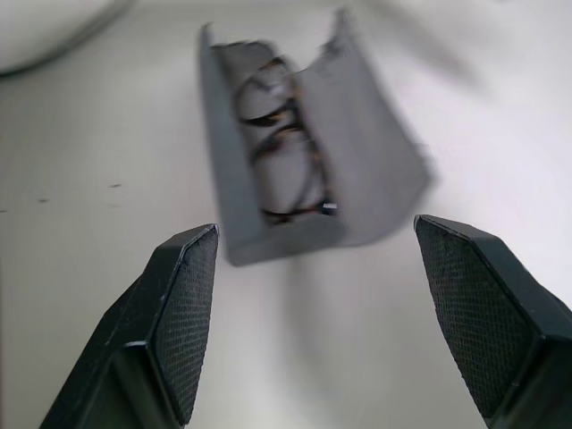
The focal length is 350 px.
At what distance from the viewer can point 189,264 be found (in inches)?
2.94

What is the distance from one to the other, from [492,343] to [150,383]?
2.46 inches

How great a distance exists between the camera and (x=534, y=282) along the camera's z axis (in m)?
0.063

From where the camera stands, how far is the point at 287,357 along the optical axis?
151 millimetres

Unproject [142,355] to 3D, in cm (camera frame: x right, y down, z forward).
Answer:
(-2.3, 2.3, 5.6)

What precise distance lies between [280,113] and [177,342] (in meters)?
0.161

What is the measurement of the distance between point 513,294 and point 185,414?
0.212 feet

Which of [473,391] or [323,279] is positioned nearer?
[473,391]

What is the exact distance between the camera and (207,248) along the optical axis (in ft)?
0.301

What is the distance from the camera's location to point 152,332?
0.188 ft

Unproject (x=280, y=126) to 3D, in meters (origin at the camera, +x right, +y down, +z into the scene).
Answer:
(-0.002, -0.048, 0.199)

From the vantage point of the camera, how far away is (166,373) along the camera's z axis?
6.1 cm

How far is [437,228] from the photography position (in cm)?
8.8

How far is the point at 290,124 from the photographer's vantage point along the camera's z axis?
201mm

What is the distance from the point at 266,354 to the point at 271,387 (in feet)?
0.044

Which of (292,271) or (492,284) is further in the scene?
(292,271)

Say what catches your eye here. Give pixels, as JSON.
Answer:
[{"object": "case", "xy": [357, 152]}]

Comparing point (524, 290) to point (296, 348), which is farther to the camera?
point (296, 348)
